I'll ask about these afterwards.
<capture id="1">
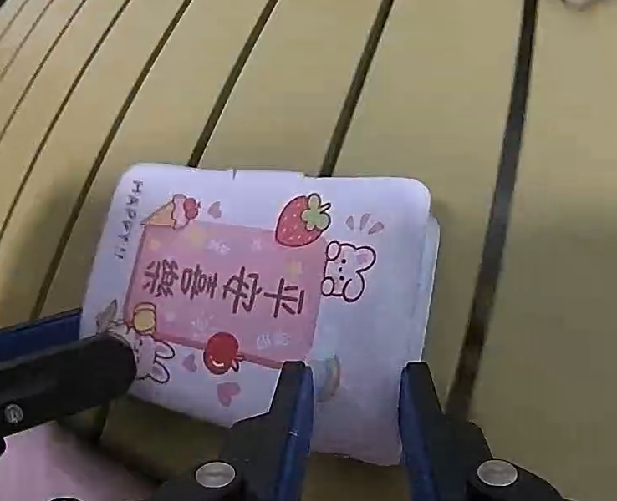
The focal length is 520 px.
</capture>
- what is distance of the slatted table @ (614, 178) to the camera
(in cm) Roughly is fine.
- 13 cm.
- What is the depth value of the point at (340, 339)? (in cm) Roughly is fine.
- 13 cm.
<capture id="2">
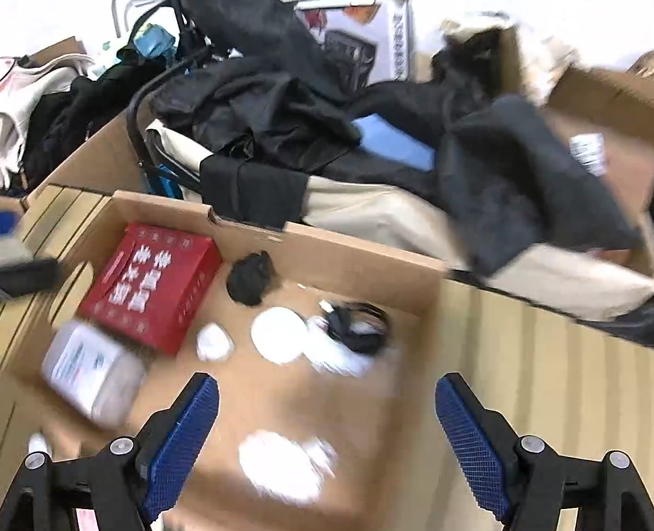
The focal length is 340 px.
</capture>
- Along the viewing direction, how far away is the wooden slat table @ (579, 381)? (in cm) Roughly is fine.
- 24 cm.
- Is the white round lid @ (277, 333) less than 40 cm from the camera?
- Yes.
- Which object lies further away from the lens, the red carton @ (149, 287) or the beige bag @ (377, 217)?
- The beige bag.
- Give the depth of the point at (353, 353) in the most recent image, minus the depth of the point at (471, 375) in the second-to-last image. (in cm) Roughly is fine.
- 13 cm.
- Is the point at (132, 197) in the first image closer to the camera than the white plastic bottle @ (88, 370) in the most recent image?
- Yes.
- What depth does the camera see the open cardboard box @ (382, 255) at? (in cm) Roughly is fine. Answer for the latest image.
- 23 cm.
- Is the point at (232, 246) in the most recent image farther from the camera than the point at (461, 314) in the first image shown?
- Yes.
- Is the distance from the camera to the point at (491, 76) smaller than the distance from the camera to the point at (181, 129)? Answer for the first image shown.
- Yes.
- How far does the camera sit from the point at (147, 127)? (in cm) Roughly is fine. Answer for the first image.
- 22 cm.
